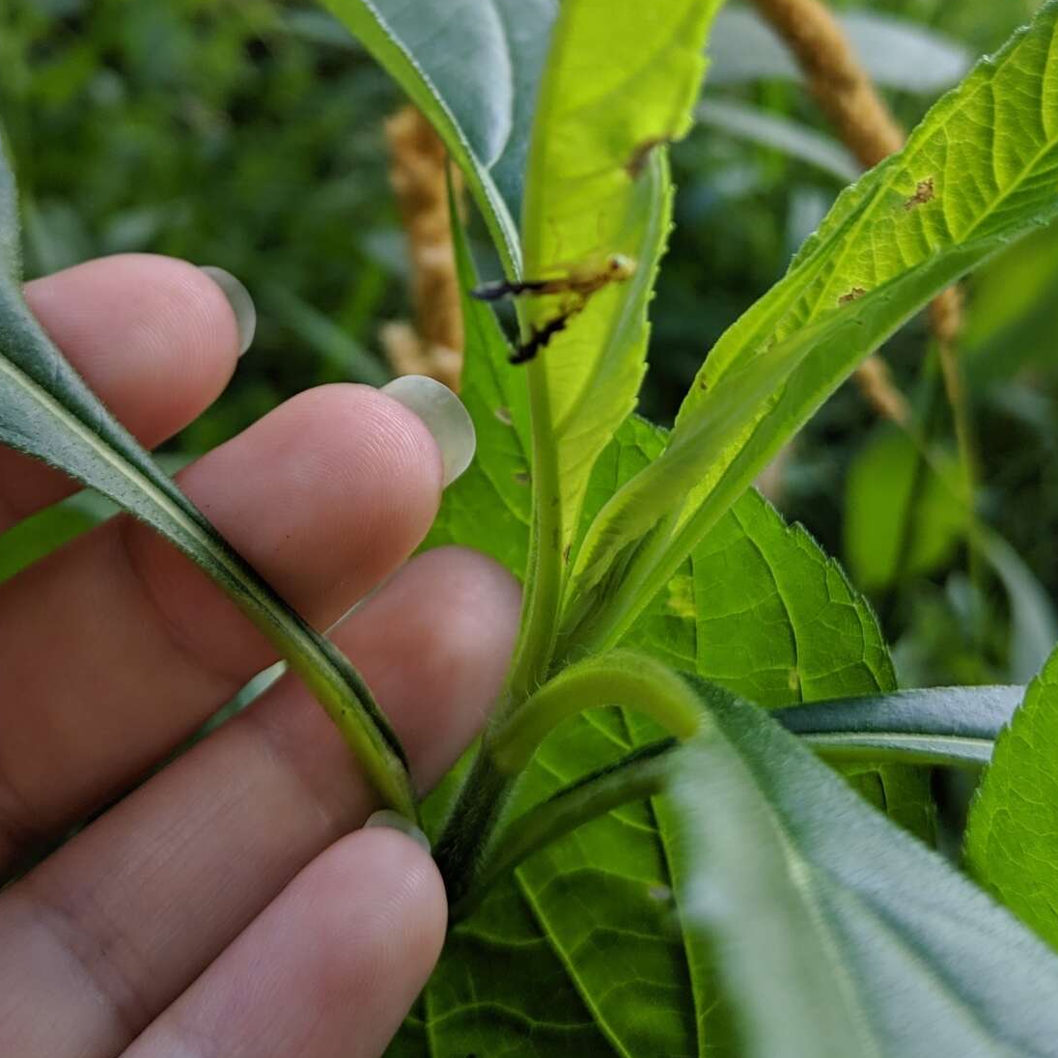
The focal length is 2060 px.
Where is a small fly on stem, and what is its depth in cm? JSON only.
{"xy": [562, 290], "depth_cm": 19.2}
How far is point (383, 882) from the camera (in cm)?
24.2
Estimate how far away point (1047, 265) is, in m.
0.421
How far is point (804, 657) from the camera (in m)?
0.256
